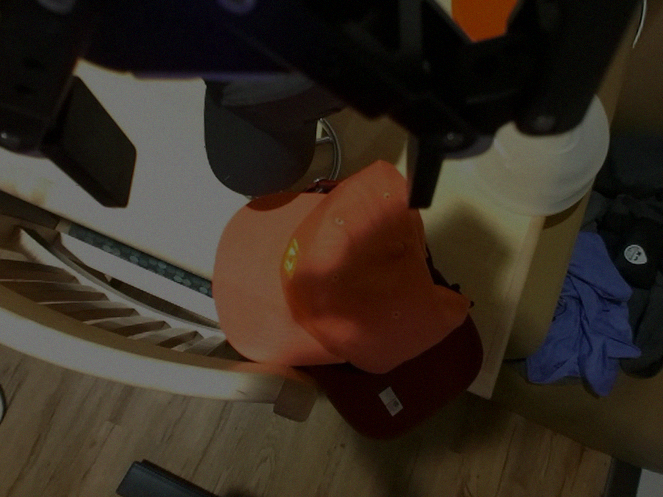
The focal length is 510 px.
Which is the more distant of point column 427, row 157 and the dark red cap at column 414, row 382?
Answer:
the dark red cap at column 414, row 382
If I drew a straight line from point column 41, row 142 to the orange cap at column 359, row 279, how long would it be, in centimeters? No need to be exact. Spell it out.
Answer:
thirty-two centimetres
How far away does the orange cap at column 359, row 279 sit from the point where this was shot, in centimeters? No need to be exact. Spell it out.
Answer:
forty-three centimetres
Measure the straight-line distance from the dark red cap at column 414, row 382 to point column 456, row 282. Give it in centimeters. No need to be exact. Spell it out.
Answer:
thirteen centimetres
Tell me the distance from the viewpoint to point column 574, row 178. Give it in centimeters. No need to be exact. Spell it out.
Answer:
fifty-eight centimetres
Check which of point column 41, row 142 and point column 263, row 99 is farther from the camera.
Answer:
point column 263, row 99
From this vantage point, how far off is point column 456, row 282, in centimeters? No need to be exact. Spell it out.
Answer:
fifty-eight centimetres
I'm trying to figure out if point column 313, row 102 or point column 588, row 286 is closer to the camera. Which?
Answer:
point column 313, row 102
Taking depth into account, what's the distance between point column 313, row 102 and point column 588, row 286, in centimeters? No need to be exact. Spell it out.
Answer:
sixty-four centimetres
